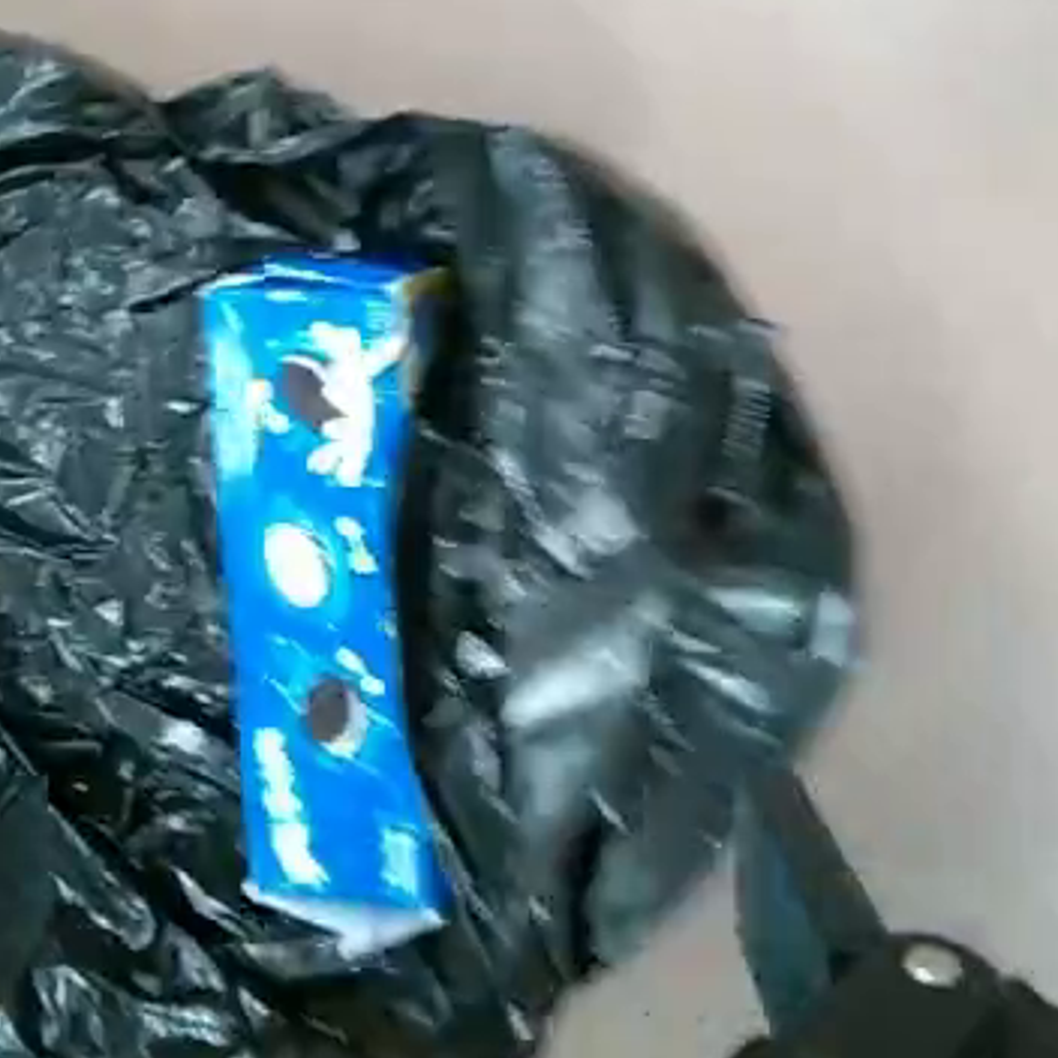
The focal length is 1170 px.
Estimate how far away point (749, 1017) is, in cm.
36.0
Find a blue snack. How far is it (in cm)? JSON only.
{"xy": [323, 632], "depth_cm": 30.4}
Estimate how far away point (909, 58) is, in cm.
29.6
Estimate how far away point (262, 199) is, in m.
0.32
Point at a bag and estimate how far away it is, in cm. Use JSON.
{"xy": [34, 572], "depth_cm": 39.6}
